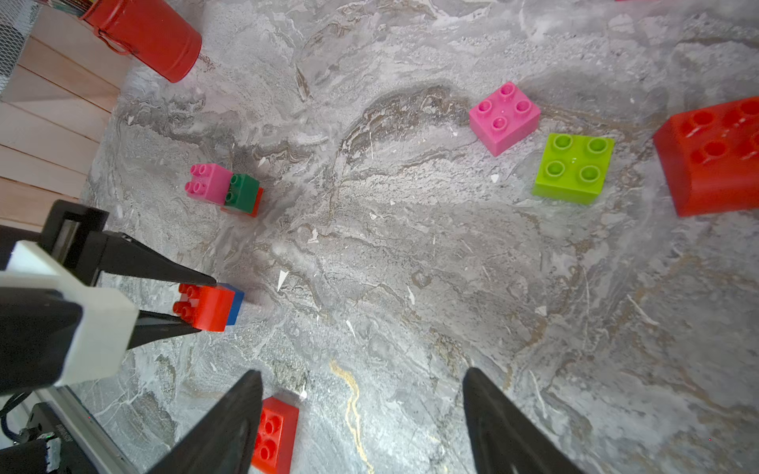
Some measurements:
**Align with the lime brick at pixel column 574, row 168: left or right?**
right

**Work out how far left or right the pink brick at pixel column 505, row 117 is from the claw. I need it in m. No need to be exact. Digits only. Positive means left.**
-0.09

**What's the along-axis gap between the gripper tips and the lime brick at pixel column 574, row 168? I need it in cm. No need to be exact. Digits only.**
9

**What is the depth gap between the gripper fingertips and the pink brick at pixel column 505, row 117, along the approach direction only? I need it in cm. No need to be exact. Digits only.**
13

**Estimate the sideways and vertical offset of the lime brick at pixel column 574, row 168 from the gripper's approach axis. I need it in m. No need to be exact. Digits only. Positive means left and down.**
(-0.12, -0.05)

